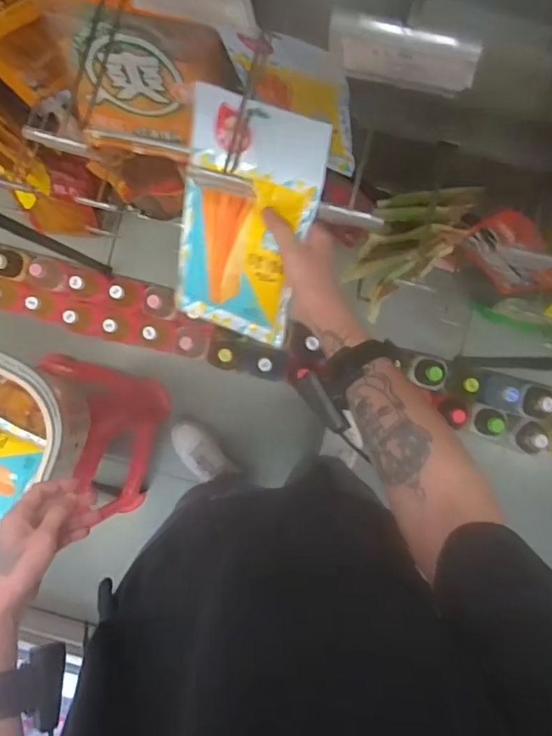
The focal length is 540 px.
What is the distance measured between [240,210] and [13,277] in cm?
91.0

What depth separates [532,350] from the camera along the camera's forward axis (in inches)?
46.32

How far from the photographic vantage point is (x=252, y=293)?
0.633 metres

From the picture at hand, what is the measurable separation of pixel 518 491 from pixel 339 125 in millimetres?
1019

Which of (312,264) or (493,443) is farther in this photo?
(493,443)

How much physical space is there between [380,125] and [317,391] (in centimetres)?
47.9

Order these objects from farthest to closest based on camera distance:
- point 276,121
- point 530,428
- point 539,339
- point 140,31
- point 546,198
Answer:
point 530,428 → point 539,339 → point 546,198 → point 140,31 → point 276,121

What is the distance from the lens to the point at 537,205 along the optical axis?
0.799 m

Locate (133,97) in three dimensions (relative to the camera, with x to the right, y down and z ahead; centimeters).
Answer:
(-17.8, -33.9, 67.5)

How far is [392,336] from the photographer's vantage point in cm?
138.5

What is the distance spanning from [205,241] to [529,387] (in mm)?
971

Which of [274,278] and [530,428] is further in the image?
[530,428]

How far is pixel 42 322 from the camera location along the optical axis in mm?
1307

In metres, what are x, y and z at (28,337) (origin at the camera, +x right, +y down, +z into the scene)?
(-0.608, -0.074, 1.325)

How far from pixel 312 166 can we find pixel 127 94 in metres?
0.292

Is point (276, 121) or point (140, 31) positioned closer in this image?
point (276, 121)

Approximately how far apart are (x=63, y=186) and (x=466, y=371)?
0.991 m

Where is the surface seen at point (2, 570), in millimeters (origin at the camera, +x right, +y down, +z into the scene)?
(-253, 187, 500)

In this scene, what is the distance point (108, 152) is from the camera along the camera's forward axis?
809 mm

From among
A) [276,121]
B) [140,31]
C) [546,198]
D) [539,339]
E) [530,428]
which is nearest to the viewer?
[276,121]

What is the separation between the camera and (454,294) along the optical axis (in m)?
1.236

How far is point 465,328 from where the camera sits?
125.6cm

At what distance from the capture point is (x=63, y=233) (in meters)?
1.271
